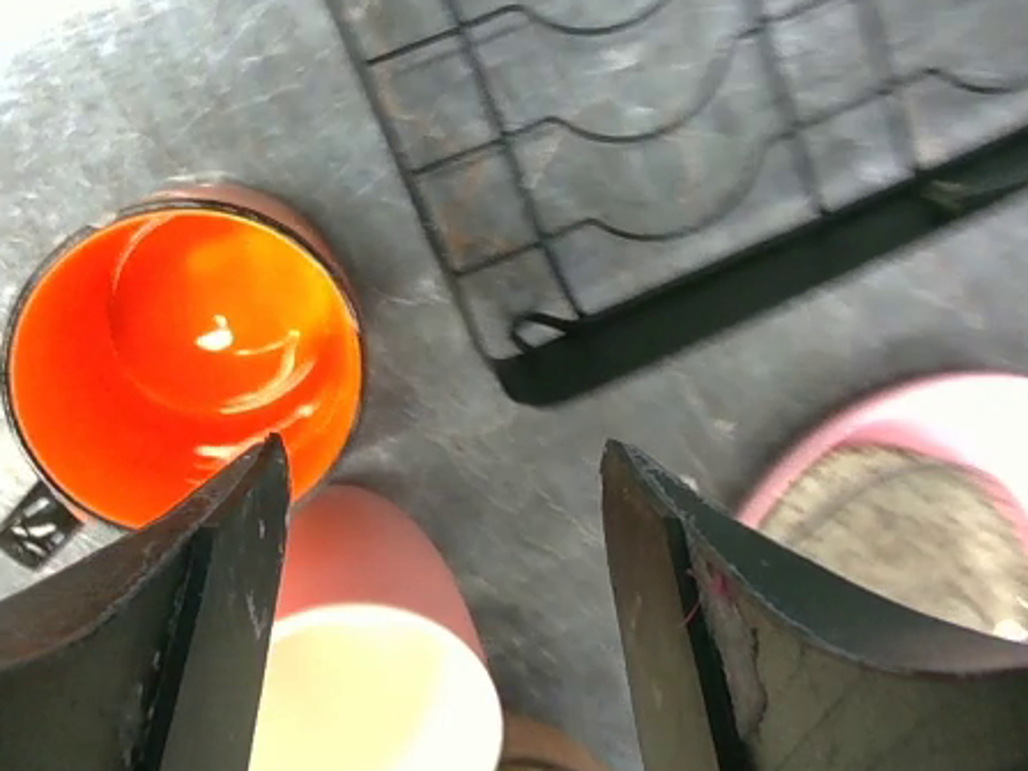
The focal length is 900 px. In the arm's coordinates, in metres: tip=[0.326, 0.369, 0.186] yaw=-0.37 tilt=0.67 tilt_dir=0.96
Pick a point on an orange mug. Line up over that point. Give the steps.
Orange mug: at (187, 330)
Spot straight below the gripper: (357, 293)
Gap right in the image ≈ -0.057 m
Gap up in the image ≈ -0.009 m
Image right, in the arm's axes = (cos(yaw), sin(yaw)) = (cos(-0.37), sin(-0.37)) = (0.932, -0.362)
Image up, in the arm's axes = (-sin(yaw), cos(yaw)) = (0.362, 0.932)
Move = gap right · image right + gap up · image up = -0.057 · (0.932, -0.362) + (-0.009) · (0.362, 0.932) = (-0.056, 0.012) m
New position = tip + move = (0.326, 0.369) + (-0.056, 0.012) = (0.270, 0.381) m
Distance to move = √((-0.056)² + 0.012²) = 0.057 m
Lined up to begin with (within 0.02 m)? 0.057 ≥ 0.02, so no
